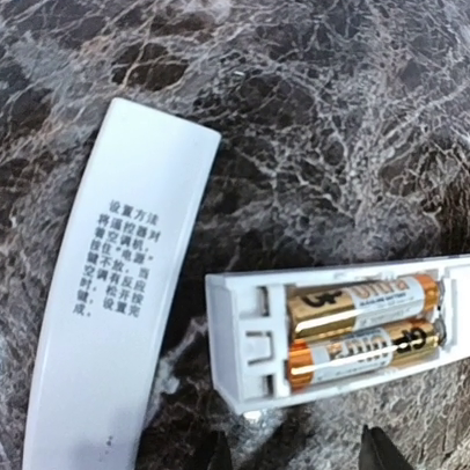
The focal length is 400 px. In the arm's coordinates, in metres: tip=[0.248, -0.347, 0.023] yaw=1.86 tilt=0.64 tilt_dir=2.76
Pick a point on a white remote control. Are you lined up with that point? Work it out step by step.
White remote control: at (146, 176)
Spot straight below the gripper: (279, 432)
Gap right in the image ≈ -0.035 m
Gap up in the image ≈ 0.068 m
Image right, in the arm's axes = (cos(yaw), sin(yaw)) = (cos(1.86), sin(1.86)) = (-0.285, 0.958)
Image up, in the arm's axes = (-sin(yaw), cos(yaw)) = (-0.958, -0.285)
Move = gap right × image right + gap up × image up = -0.035 × (-0.285, 0.958) + 0.068 × (-0.958, -0.285) = (-0.055, -0.053) m
New position = tip + move = (0.248, -0.347) + (-0.055, -0.053) = (0.193, -0.400) m
Length of the move = √((-0.055)² + (-0.053)²) = 0.076 m
Lined up (within 0.02 m)? 0.076 ≥ 0.02, so no
